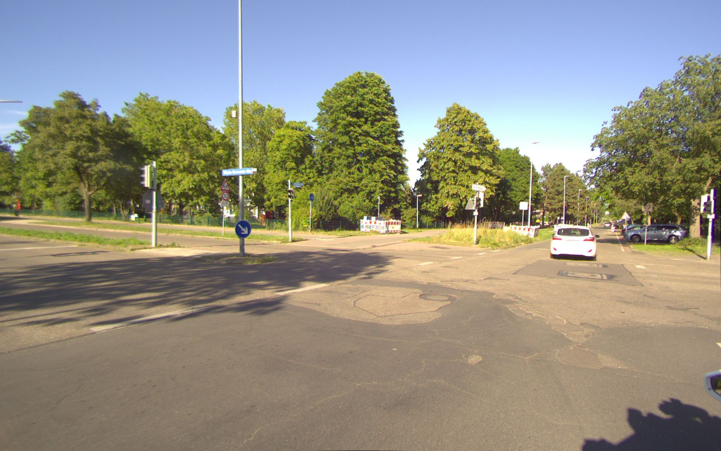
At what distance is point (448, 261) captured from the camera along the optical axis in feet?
40.9

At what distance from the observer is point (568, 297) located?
715cm

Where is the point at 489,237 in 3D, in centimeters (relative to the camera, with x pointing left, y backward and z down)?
(-758, -2216, 55)

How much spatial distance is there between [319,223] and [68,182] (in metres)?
30.7

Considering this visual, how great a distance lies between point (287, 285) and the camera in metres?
7.56

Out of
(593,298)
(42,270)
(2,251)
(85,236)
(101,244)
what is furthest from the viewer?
(85,236)

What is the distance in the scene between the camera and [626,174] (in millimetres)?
22367

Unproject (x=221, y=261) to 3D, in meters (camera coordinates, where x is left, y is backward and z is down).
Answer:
(4.05, -10.55, 0.92)

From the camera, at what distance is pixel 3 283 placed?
701 cm

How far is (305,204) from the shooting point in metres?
28.9

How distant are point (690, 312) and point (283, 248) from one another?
12153 mm

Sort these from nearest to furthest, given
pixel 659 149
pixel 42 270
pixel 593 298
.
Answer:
1. pixel 593 298
2. pixel 42 270
3. pixel 659 149

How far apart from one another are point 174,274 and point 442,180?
48995 millimetres

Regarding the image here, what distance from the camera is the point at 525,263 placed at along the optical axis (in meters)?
12.5

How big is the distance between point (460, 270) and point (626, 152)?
20861 mm

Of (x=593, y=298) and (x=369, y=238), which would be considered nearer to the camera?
(x=593, y=298)

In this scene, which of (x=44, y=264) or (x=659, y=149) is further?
(x=659, y=149)

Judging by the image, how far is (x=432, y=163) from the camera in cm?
5361

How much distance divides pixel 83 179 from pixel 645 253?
44601mm

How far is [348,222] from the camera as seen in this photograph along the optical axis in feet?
116

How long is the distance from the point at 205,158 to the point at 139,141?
20.8 feet

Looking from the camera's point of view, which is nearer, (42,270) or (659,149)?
(42,270)

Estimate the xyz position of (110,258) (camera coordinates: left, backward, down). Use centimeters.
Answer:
(734, -1076, 84)
